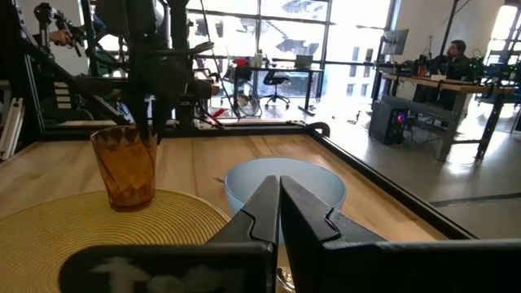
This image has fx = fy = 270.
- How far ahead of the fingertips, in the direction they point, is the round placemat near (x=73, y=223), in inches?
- 8.1in
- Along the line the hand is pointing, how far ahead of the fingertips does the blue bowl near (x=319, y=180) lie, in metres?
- 0.280m
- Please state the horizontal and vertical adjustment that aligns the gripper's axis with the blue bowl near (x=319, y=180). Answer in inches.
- 3.4in right, 5.7in down
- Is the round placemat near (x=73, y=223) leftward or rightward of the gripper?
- left
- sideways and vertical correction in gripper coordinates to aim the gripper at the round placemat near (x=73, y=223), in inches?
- 10.5in left, 6.8in down
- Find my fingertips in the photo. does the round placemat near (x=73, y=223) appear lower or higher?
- lower
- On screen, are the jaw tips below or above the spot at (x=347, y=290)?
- above
